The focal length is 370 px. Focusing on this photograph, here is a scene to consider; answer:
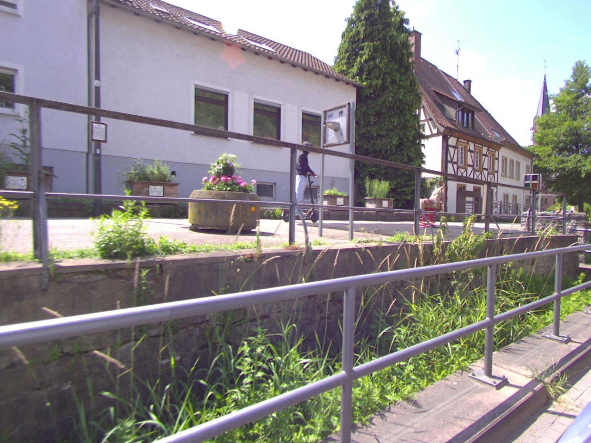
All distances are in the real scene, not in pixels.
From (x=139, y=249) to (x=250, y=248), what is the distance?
894 mm

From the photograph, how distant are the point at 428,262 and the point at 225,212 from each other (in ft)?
8.86

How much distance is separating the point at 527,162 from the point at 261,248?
1440 inches

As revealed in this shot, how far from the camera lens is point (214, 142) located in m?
14.3

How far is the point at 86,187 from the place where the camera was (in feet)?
38.8

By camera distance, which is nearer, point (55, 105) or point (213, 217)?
point (55, 105)

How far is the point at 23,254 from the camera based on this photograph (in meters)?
2.41

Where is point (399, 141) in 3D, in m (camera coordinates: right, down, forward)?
(5.61, -4.14, 19.43)

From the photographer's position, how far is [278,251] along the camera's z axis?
3258 mm

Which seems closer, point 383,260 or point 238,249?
point 238,249

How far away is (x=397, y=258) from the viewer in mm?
4348

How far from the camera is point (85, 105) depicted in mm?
2420

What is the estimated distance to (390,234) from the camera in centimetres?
564

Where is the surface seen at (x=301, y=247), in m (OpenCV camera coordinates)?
(0.06, 0.24, 3.44)

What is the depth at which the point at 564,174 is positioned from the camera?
37.2 metres

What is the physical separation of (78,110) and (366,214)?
1105 centimetres

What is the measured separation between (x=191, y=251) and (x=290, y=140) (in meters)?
1.31

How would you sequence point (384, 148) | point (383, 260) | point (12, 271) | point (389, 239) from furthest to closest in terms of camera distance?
point (384, 148), point (389, 239), point (383, 260), point (12, 271)

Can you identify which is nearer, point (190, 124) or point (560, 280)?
point (190, 124)

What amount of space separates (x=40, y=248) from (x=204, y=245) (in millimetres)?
1148

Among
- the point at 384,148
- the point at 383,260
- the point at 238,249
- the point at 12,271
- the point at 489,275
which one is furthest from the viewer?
the point at 384,148

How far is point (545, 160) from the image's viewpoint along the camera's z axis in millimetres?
34075

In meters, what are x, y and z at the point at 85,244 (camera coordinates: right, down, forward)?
(-1.54, 0.16, 2.76)
